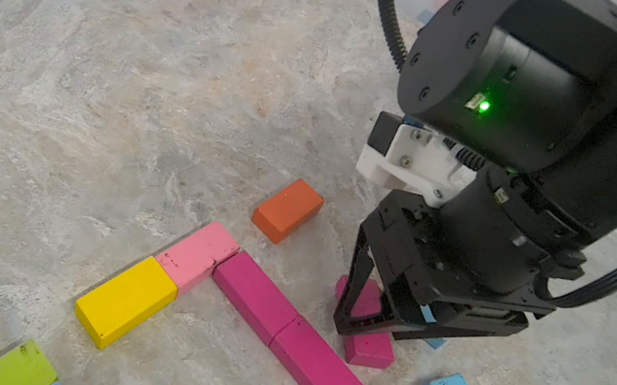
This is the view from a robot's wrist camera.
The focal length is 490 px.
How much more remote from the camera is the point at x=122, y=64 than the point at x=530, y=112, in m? 0.259 metres.
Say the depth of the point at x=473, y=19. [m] 0.207 metres.
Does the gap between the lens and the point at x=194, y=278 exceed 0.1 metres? Yes.
